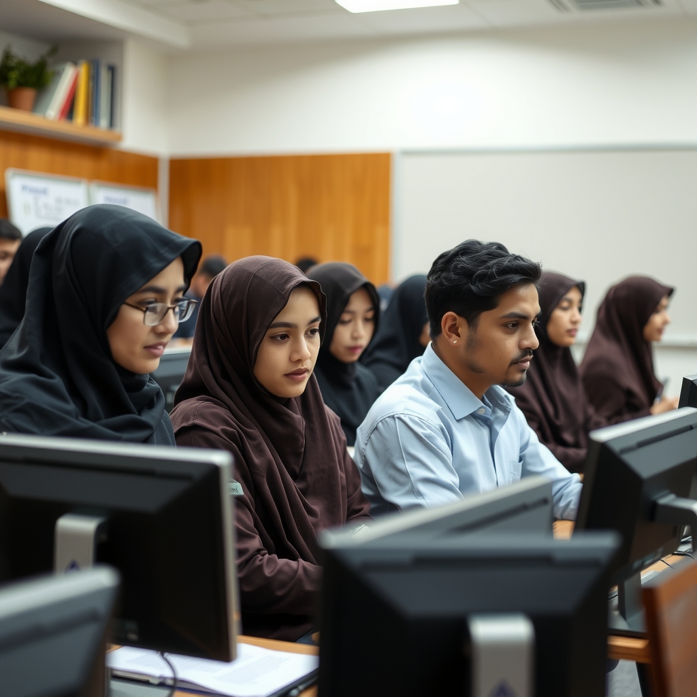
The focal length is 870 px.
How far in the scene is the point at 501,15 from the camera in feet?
19.1

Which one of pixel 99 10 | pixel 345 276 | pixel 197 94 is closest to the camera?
pixel 345 276

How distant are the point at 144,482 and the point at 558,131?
555 centimetres

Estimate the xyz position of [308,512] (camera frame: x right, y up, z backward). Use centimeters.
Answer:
(-9, -37, -195)

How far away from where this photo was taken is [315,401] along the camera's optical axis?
2.10m

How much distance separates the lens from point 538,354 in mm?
3678

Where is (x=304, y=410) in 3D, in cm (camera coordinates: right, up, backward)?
(-11, -15, -208)

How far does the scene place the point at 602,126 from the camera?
600cm

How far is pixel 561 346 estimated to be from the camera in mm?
3762

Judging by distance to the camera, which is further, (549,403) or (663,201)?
(663,201)

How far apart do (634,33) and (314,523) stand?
5056 millimetres

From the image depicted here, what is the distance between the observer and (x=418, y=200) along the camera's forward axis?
257 inches

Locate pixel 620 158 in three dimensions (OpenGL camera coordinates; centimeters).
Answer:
(188, 131, -598)

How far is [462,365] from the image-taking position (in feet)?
7.03

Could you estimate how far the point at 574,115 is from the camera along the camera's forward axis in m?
6.05

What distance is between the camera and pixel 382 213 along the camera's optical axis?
21.8ft

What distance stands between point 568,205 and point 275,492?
4772 mm

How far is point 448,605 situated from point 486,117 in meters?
5.80

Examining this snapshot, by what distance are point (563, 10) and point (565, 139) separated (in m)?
0.87

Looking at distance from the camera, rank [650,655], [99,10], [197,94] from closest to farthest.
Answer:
[650,655]
[99,10]
[197,94]

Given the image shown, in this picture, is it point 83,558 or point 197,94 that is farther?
point 197,94

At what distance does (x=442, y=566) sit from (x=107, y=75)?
20.5 feet
